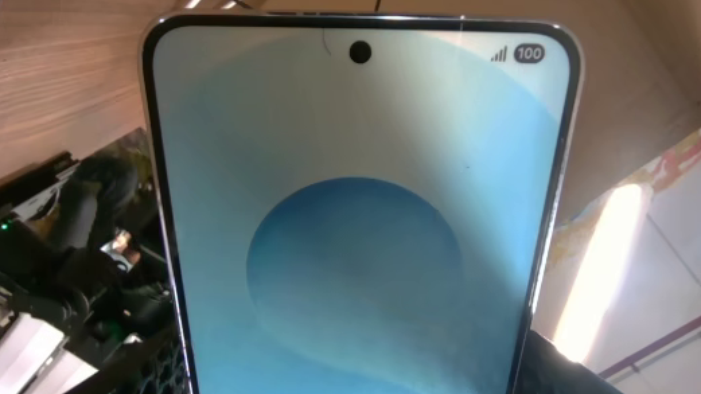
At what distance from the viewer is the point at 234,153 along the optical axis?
7.2 cm

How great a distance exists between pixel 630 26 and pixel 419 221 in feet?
2.947

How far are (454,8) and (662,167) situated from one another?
2.263 metres

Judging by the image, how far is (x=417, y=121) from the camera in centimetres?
7.0

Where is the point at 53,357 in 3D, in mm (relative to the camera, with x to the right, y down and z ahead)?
(-339, 182, 494)

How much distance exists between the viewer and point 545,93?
0.068 meters

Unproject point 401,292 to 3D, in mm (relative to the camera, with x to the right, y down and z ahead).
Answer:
(10, 18, 81)

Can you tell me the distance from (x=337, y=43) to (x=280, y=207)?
0.029m

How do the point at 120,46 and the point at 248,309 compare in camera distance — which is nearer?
the point at 248,309

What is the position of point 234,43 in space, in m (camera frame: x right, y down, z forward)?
(-0.018, -0.023, 0.066)

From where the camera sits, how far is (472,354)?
0.283 ft

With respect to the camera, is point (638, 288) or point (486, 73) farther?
point (638, 288)

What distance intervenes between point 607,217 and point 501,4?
1763 millimetres

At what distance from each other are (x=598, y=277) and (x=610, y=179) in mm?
1541

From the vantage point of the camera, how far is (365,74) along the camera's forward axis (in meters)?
0.067

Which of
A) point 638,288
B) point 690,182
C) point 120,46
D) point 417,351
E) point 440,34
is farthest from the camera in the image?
point 638,288

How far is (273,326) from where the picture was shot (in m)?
0.083

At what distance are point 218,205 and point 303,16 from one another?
34 millimetres

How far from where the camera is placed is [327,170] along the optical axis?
73 mm

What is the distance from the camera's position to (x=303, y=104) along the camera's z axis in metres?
0.069

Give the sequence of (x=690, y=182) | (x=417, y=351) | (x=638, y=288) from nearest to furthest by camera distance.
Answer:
(x=417, y=351)
(x=690, y=182)
(x=638, y=288)

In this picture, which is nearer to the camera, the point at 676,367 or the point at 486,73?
the point at 486,73

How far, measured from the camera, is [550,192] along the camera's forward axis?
7.4cm
